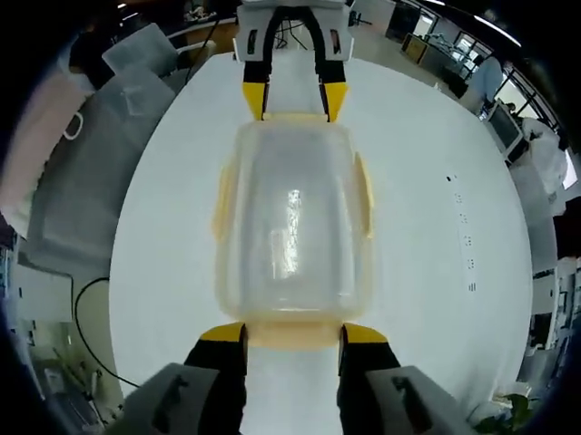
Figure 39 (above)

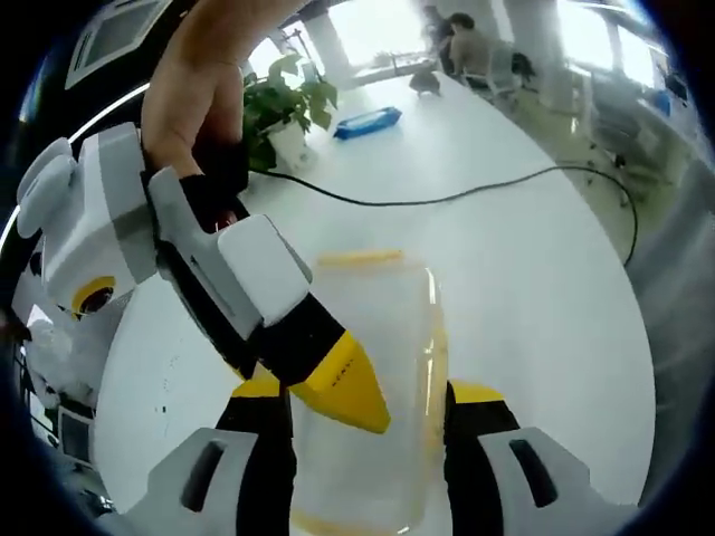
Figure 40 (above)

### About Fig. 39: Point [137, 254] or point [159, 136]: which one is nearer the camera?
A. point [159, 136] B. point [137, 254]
B.

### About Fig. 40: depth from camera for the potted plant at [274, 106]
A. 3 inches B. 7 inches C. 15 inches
C.

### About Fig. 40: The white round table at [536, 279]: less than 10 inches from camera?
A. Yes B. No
A.

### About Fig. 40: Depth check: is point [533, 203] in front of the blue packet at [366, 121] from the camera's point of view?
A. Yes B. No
A.

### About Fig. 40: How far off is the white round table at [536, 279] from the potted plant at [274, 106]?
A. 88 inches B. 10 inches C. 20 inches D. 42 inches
C.

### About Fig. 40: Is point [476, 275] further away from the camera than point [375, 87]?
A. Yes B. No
B.

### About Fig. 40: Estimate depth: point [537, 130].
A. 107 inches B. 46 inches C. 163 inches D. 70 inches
D.

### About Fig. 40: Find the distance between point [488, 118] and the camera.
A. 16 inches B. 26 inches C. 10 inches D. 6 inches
A.

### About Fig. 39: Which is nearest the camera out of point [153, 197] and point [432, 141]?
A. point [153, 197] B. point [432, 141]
A.

